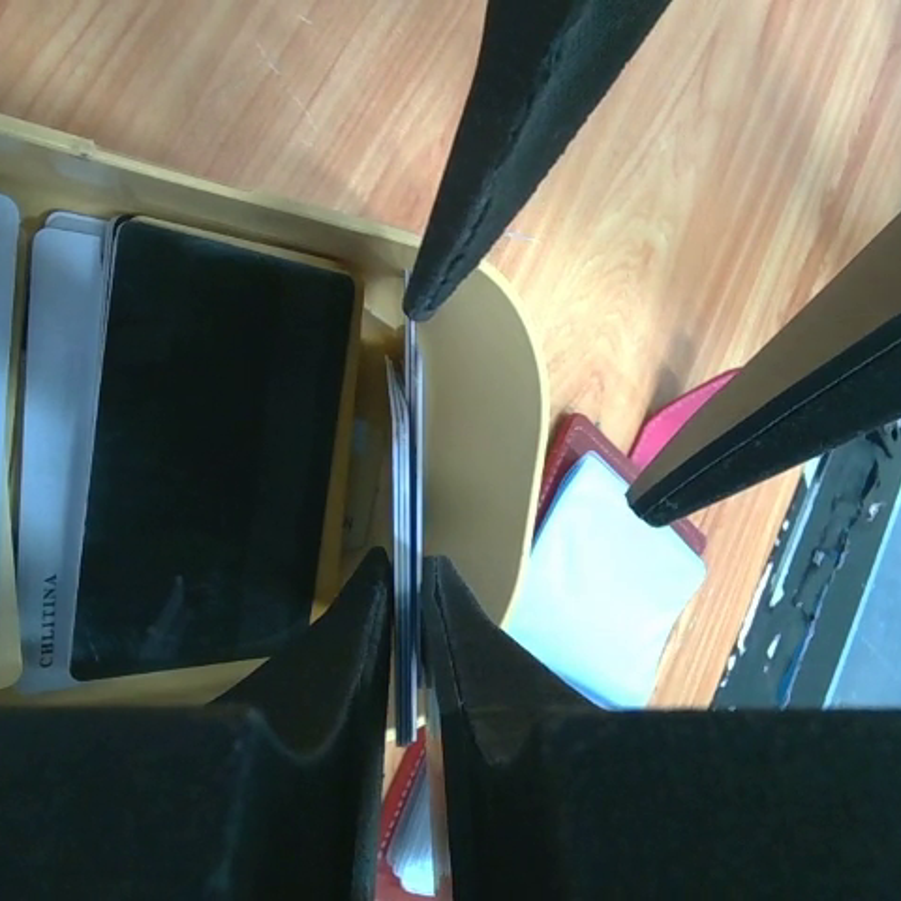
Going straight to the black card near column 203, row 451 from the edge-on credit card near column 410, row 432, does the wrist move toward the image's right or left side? left
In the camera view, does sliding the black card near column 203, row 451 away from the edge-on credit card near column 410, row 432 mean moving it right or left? left
